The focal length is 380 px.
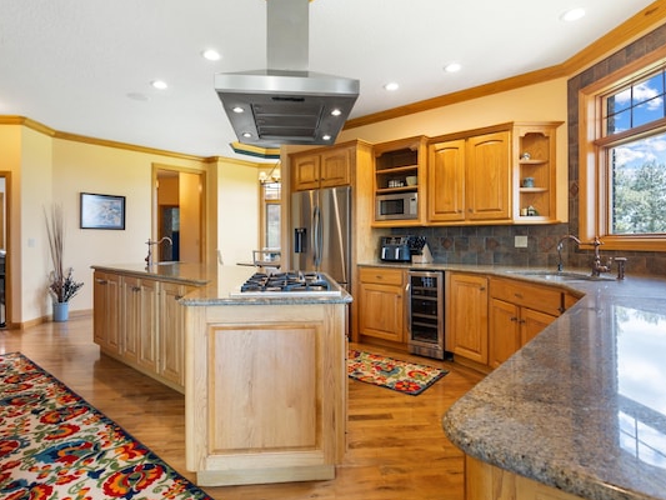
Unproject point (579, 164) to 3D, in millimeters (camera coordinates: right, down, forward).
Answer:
(2065, -719, 3199)

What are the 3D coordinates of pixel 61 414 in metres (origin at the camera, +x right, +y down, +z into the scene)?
(-1.73, 1.05, 2.38)

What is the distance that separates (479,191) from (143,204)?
510 cm

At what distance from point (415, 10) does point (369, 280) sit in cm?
239

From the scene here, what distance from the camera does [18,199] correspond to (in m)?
4.56

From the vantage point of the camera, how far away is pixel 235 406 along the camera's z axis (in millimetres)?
1718

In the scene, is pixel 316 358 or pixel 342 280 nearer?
pixel 316 358

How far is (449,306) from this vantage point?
340 centimetres

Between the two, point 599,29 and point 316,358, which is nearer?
point 316,358

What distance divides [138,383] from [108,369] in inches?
20.1

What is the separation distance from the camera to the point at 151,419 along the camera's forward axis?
2353mm

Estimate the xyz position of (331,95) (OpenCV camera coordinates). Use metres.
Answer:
(-0.01, -0.79, 1.91)

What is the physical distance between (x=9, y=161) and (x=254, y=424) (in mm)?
4944

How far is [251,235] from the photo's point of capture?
723cm

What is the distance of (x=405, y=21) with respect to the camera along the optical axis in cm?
265

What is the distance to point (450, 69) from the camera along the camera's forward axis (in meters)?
3.37

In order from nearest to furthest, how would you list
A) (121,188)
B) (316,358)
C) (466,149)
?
1. (316,358)
2. (466,149)
3. (121,188)

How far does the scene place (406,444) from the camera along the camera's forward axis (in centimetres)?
207

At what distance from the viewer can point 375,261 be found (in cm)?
425

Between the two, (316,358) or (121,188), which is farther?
(121,188)

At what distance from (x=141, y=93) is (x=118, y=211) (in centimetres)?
253

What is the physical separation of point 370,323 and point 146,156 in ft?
15.3

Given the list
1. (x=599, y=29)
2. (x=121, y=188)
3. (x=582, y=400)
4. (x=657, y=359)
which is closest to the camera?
(x=582, y=400)
